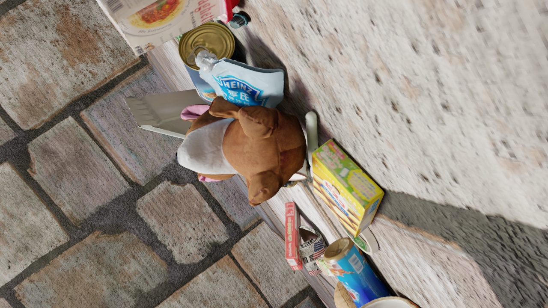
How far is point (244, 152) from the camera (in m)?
0.44
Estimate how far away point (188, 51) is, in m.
0.53
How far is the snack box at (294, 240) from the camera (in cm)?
97.5
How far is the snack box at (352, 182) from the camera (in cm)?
48.6
